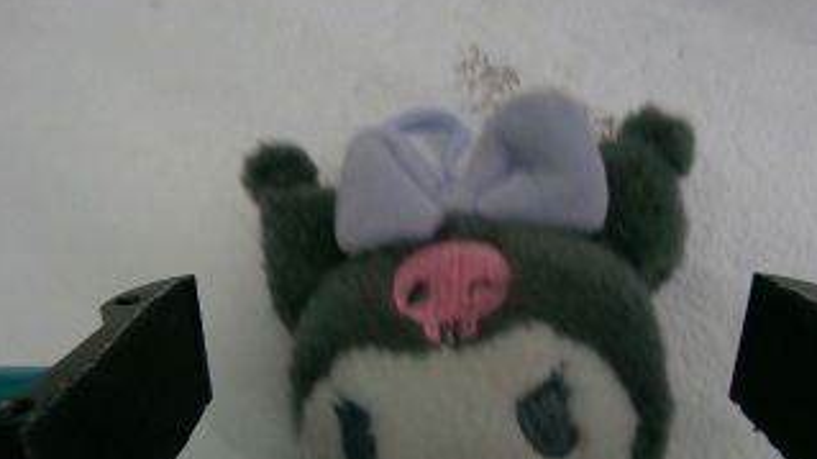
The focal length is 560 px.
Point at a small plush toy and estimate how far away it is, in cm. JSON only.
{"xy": [467, 270], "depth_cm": 8.5}
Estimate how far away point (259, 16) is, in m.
0.172
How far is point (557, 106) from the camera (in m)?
0.095
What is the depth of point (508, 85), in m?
0.150
